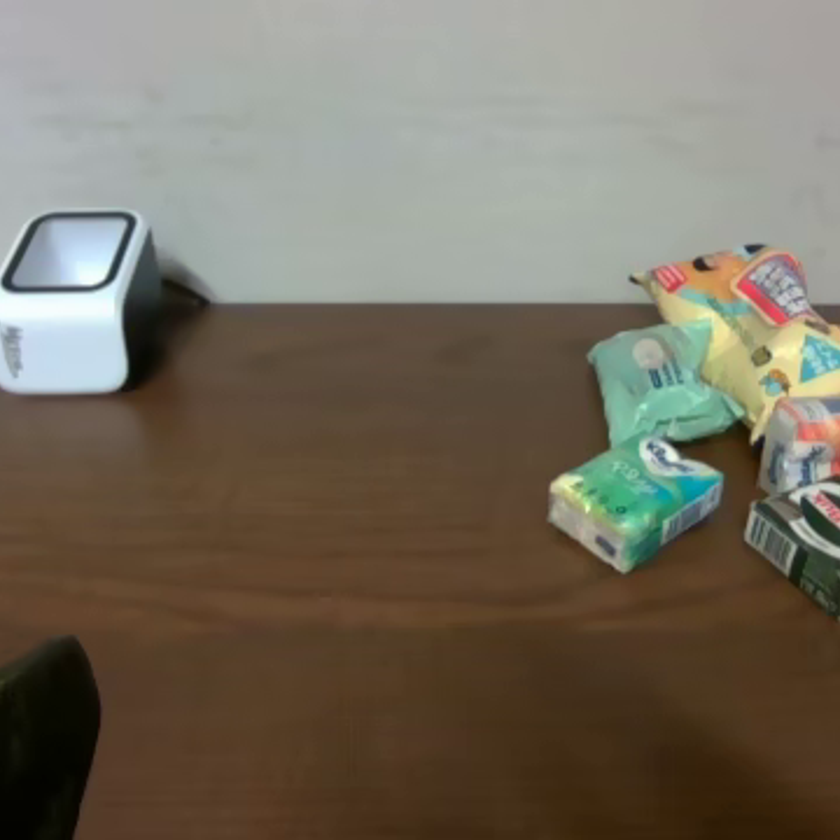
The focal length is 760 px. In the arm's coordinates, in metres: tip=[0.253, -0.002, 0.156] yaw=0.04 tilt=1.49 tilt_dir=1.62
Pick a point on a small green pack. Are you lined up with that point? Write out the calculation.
Small green pack: pixel (638, 505)
Where the gripper would land if lowered vertically: below the image
Error right in the image: about 0.078 m
Error up in the image: about 0.218 m
Image right, in the arm's axes = (cos(yaw), sin(yaw)) = (cos(0.04), sin(0.04)) = (0.999, 0.040)
Image up, in the arm's axes = (-sin(yaw), cos(yaw)) = (-0.040, 0.999)
Move = error right * image right + error up * image up = 0.078 * (0.999, 0.040) + 0.218 * (-0.040, 0.999) = (0.069, 0.221) m
New position = tip + move = (0.253, -0.002) + (0.069, 0.221) = (0.322, 0.219) m
Distance to move = sqrt(0.069^2 + 0.221^2) = 0.232 m
Lined up (within 0.02 m)? 0.232 >= 0.02, so no
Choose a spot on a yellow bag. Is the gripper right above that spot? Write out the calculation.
Yellow bag: pixel (764, 316)
Where the gripper would land if lowered vertically: below the image
Error right in the image: about 0.185 m
Error up in the image: about 0.384 m
Image right, in the arm's axes = (cos(yaw), sin(yaw)) = (cos(0.04), sin(0.04)) = (0.999, 0.040)
Image up, in the arm's axes = (-sin(yaw), cos(yaw)) = (-0.040, 0.999)
Move = error right * image right + error up * image up = 0.185 * (0.999, 0.040) + 0.384 * (-0.040, 0.999) = (0.169, 0.391) m
New position = tip + move = (0.253, -0.002) + (0.169, 0.391) = (0.422, 0.389) m
Distance to move = sqrt(0.169^2 + 0.391^2) = 0.426 m
Lined up (within 0.02 m)? 0.426 >= 0.02, so no
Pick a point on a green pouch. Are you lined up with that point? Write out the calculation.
Green pouch: pixel (659, 372)
Where the gripper would land if lowered vertically: below the image
Error right in the image: about 0.111 m
Error up in the image: about 0.336 m
Image right, in the arm's axes = (cos(yaw), sin(yaw)) = (cos(0.04), sin(0.04)) = (0.999, 0.040)
Image up, in the arm's axes = (-sin(yaw), cos(yaw)) = (-0.040, 0.999)
Move = error right * image right + error up * image up = 0.111 * (0.999, 0.040) + 0.336 * (-0.040, 0.999) = (0.097, 0.340) m
New position = tip + move = (0.253, -0.002) + (0.097, 0.340) = (0.350, 0.338) m
Distance to move = sqrt(0.097^2 + 0.340^2) = 0.354 m
Lined up (within 0.02 m)? 0.354 >= 0.02, so no
